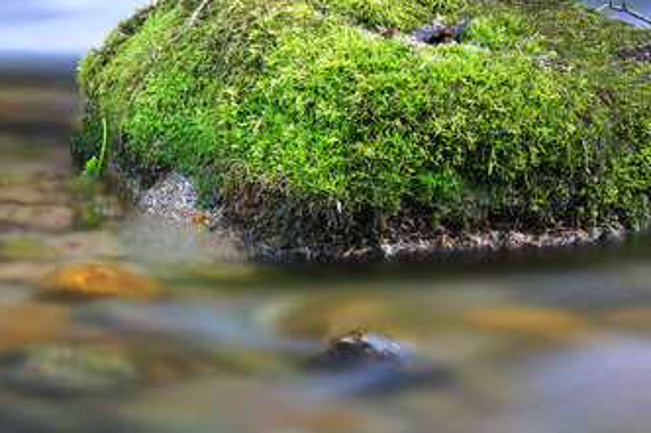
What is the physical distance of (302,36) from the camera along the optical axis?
346cm

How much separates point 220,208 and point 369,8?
77 cm

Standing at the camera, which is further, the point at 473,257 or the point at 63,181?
the point at 63,181

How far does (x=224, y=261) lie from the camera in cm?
331

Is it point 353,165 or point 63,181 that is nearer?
point 353,165

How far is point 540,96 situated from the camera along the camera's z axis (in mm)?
3432

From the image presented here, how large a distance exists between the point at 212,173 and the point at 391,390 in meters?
1.04

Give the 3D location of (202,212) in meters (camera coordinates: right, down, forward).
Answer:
(-0.36, -0.01, 3.48)

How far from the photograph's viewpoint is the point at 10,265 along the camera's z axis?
3.24 metres

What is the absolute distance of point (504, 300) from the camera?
3.15 metres

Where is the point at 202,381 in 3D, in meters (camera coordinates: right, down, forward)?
(-0.28, 0.37, 2.73)

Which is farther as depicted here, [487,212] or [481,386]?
[487,212]

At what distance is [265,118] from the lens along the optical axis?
3.35m

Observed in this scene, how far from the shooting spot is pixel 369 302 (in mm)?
3105

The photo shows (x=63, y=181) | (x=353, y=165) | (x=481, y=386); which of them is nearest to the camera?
(x=481, y=386)

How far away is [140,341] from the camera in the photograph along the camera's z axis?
2.87 m

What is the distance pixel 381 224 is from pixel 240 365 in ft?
2.28

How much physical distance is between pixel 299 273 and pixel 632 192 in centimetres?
106

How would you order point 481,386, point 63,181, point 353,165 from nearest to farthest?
1. point 481,386
2. point 353,165
3. point 63,181

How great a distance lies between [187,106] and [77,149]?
0.77m

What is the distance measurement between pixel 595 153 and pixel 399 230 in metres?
0.63

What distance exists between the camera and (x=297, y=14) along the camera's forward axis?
3521 millimetres

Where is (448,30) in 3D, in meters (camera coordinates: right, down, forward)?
(0.38, -0.57, 3.66)
